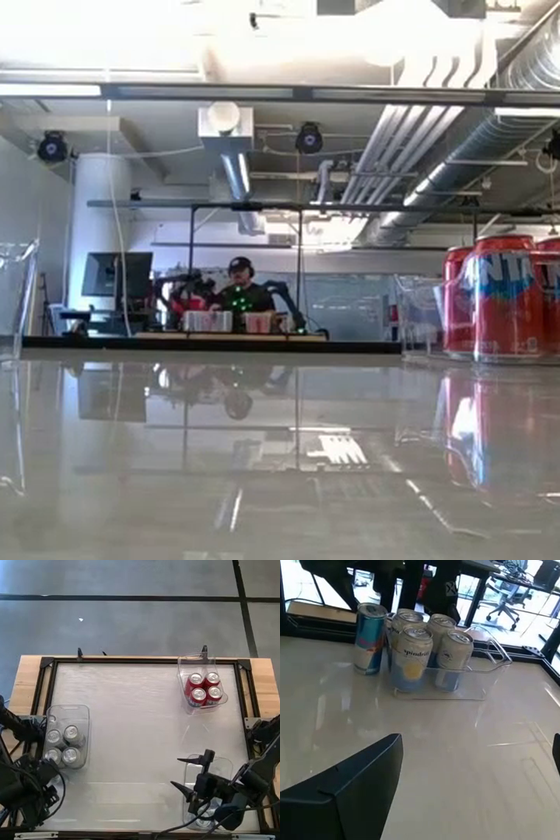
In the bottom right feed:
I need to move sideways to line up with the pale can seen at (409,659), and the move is ten centimetres left.
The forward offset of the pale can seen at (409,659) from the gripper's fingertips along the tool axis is thirty-five centimetres.
